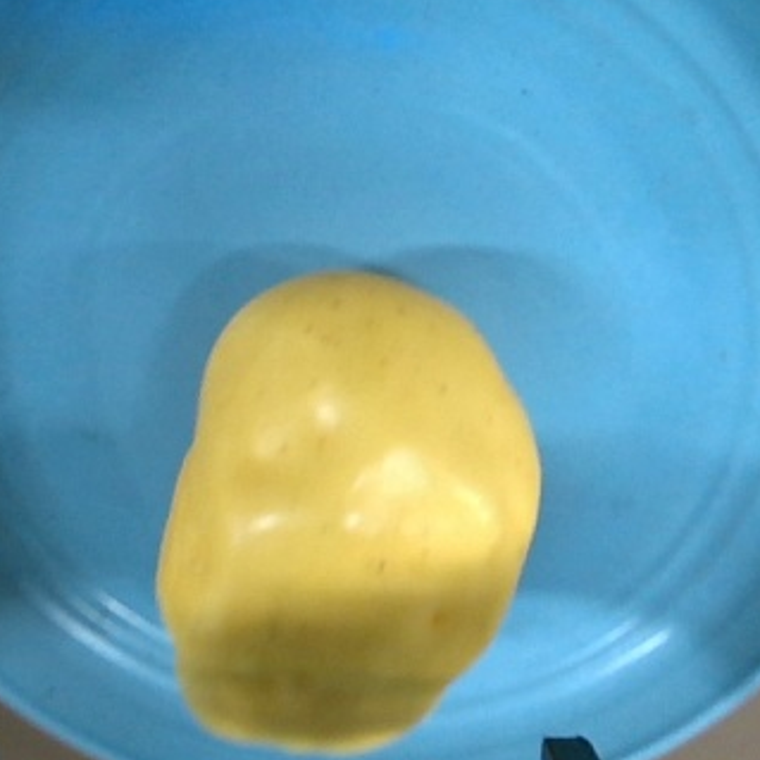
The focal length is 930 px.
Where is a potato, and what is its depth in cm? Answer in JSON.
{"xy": [351, 539], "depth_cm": 14.6}
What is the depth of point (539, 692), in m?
0.206
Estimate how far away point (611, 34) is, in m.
0.148
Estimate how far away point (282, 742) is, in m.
0.169
